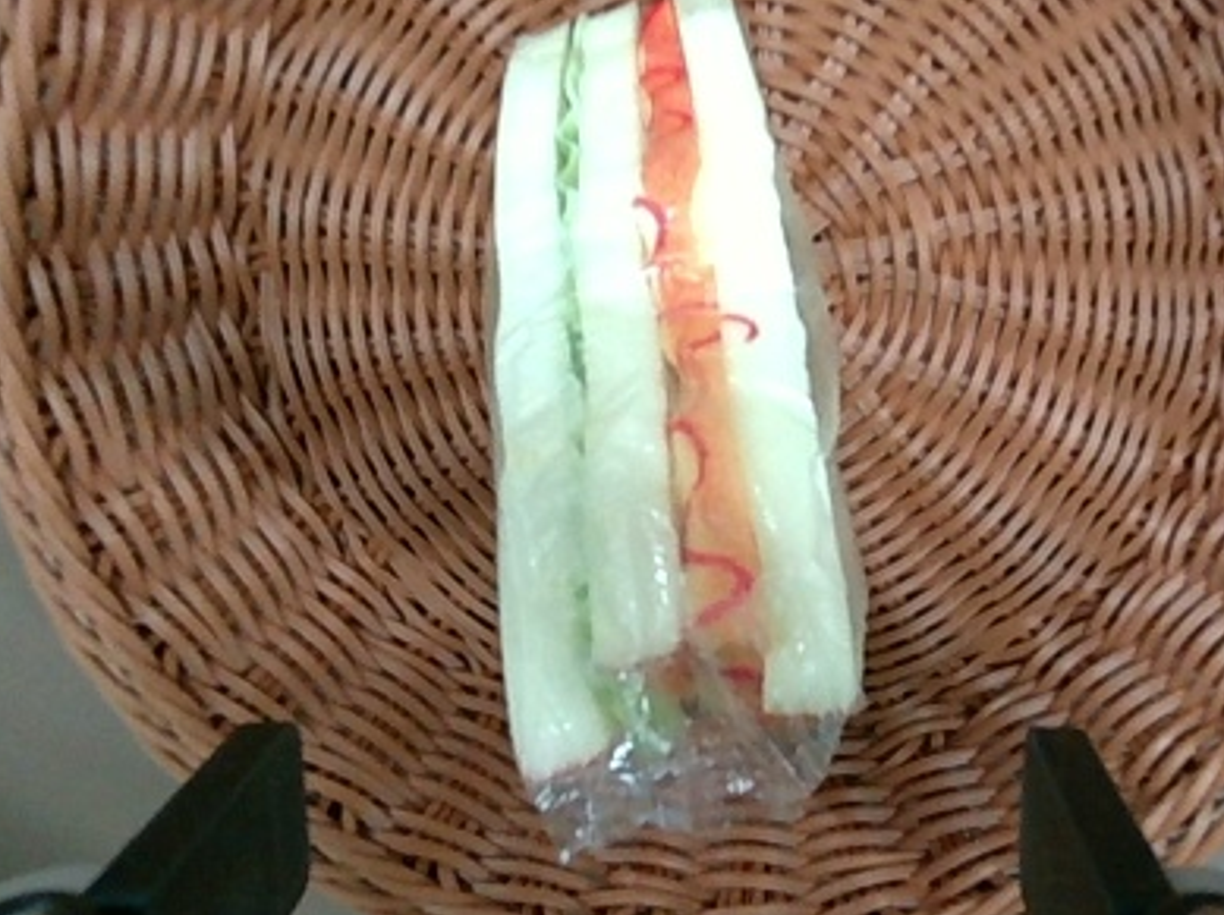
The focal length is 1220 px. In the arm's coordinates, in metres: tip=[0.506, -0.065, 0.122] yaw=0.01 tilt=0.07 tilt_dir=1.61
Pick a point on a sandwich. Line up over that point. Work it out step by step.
Sandwich: pixel (668, 435)
Where the gripper would land: (673, 746)
Error right in the picture ≈ -0.002 m
Error up in the picture ≈ 0.039 m
Picture right, in the arm's axes = (cos(yaw), sin(yaw)) = (cos(0.01), sin(0.01)) = (1.000, 0.010)
Picture up, in the arm's axes = (-sin(yaw), cos(yaw)) = (-0.010, 1.000)
Move = error right × picture right + error up × picture up = -0.002 × (1.000, 0.010) + 0.039 × (-0.010, 1.000) = (-0.002, 0.039) m
Target = tip + move = (0.506, -0.065) + (-0.002, 0.039) = (0.504, -0.026) m
Length of the move = √((-0.002)² + 0.039²) = 0.039 m
Lined up before the move (within 0.02 m)? 0.039 ≥ 0.02, so no
